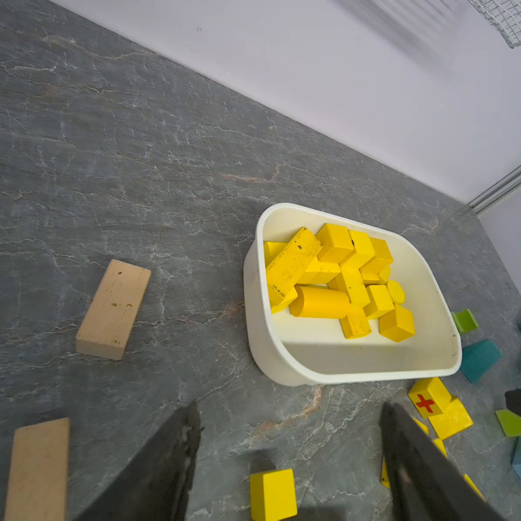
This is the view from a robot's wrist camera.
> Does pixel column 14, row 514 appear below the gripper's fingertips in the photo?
Yes.
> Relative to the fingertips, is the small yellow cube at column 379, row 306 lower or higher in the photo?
In the photo, the small yellow cube at column 379, row 306 appears higher than the fingertips.
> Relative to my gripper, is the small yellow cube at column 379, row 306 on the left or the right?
right
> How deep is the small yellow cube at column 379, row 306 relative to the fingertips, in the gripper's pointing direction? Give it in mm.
Still 219 mm.
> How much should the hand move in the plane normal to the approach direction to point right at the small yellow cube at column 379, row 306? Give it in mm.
It's 113 mm right and 116 mm down.
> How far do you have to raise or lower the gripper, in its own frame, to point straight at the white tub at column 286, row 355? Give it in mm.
Move the gripper 66 mm down.
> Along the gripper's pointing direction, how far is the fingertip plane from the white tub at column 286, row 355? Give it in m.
That'd be 0.095 m.
